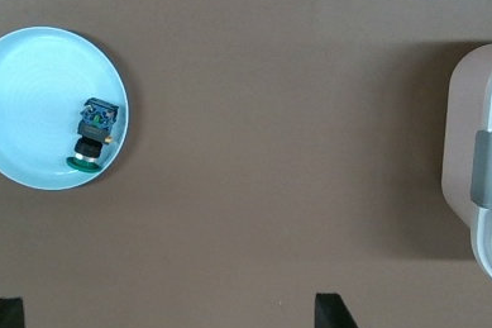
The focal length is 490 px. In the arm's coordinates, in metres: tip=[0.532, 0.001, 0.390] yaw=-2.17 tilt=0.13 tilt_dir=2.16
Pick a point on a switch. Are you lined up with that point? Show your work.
Switch: at (95, 132)
Spot straight below the gripper: (211, 101)
Gap right in the picture ≈ -0.125 m
Gap up in the picture ≈ -0.027 m
Picture right, in the arm's axes = (cos(yaw), sin(yaw)) = (cos(-2.17), sin(-2.17)) = (-0.564, -0.826)
Picture up, in the arm's axes = (-sin(yaw), cos(yaw)) = (0.826, -0.564)
Move = gap right × picture right + gap up × picture up = -0.125 × (-0.564, -0.826) + (-0.027) × (0.826, -0.564) = (0.048, 0.118) m
Target = tip + move = (0.532, 0.001) + (0.048, 0.118) = (0.580, 0.119) m
Distance to move = √(0.048² + 0.118²) = 0.127 m
Lined up (within 0.02 m)? 0.127 ≥ 0.02, so no
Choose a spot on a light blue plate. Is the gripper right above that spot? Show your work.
Light blue plate: at (36, 107)
Spot straight below the gripper: (211, 101)
Gap right in the picture ≈ -0.202 m
Gap up in the picture ≈ -0.004 m
Picture right, in the arm's axes = (cos(yaw), sin(yaw)) = (cos(-2.17), sin(-2.17)) = (-0.564, -0.826)
Picture up, in the arm's axes = (-sin(yaw), cos(yaw)) = (0.826, -0.564)
Move = gap right × picture right + gap up × picture up = -0.202 × (-0.564, -0.826) + (-0.004) × (0.826, -0.564) = (0.111, 0.169) m
Target = tip + move = (0.532, 0.001) + (0.111, 0.169) = (0.643, 0.170) m
Distance to move = √(0.111² + 0.169²) = 0.202 m
Lined up (within 0.02 m)? 0.202 ≥ 0.02, so no
